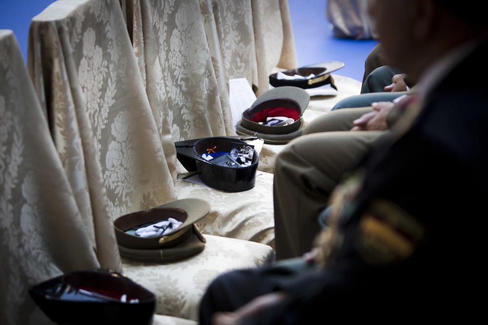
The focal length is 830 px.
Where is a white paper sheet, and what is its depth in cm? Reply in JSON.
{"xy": [240, 97], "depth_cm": 315.4}
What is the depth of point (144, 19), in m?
2.398
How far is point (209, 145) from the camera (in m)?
2.587
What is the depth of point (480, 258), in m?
1.227
